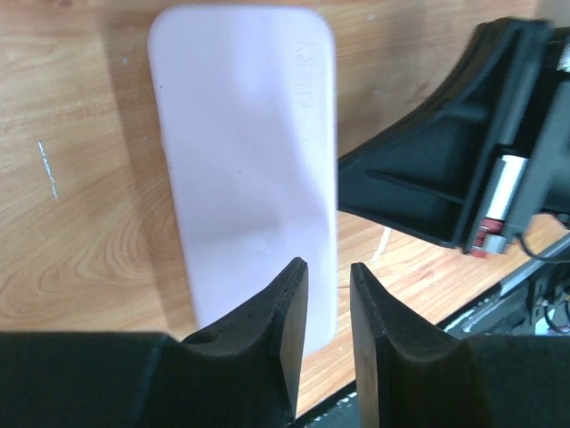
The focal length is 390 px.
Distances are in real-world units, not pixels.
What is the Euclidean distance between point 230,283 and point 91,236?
In the real scene, point 230,283 and point 91,236 are separated by 6.3 cm, point to point.
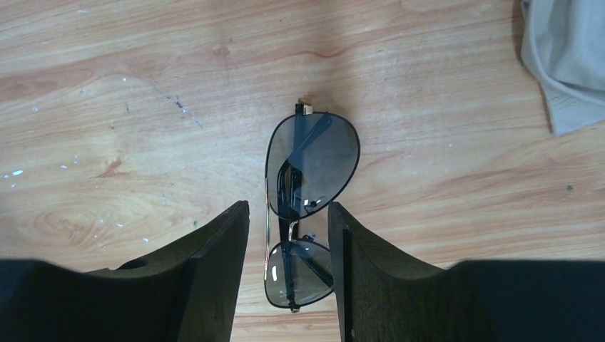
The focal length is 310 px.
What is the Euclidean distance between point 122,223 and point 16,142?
In the real scene, point 122,223 and point 16,142 are separated by 8.7 cm, point to point.
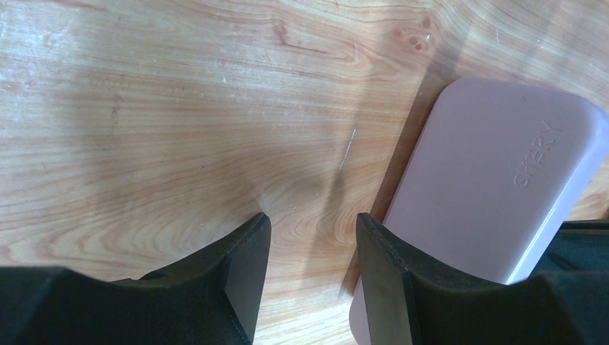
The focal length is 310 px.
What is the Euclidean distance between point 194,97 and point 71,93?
In the real scene, point 194,97 and point 71,93 are separated by 3.6 cm, point to point.
